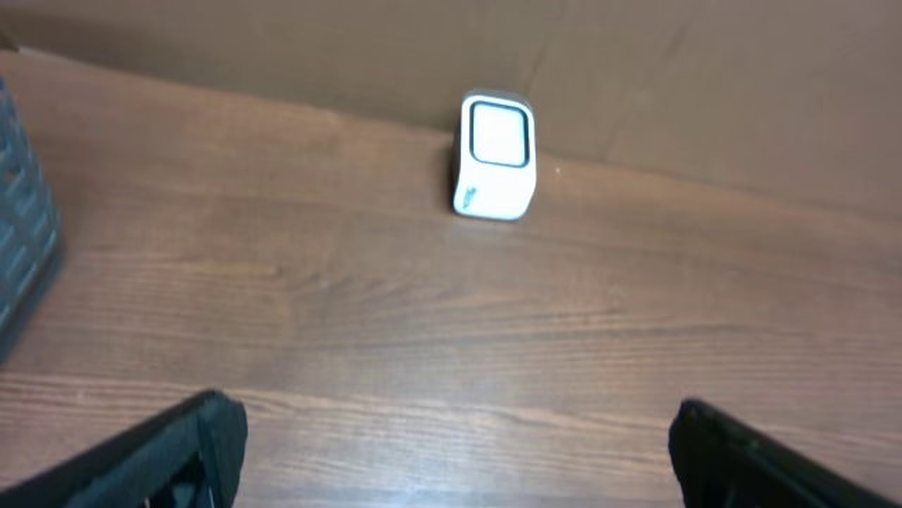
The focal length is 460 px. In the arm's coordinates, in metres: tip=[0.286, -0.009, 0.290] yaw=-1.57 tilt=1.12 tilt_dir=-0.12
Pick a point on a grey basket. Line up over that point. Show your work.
Grey basket: at (30, 216)
Spot straight below the gripper: below the image
Offset right in the image ≈ -0.259 m
Offset up in the image ≈ 0.189 m
Image right, in the arm's axes = (cos(yaw), sin(yaw)) = (cos(-1.57), sin(-1.57)) = (0.001, -1.000)
Image up, in the arm's axes = (-sin(yaw), cos(yaw)) = (1.000, 0.001)
Move = offset right * image right + offset up * image up = -0.259 * (0.001, -1.000) + 0.189 * (1.000, 0.001) = (0.189, 0.259) m
Goal = tip + move = (0.286, -0.009) + (0.189, 0.259) = (0.475, 0.250) m
Distance to move = sqrt(0.189^2 + 0.259^2) = 0.321 m
Lined up before the move (within 0.02 m)? 0.321 >= 0.02, so no
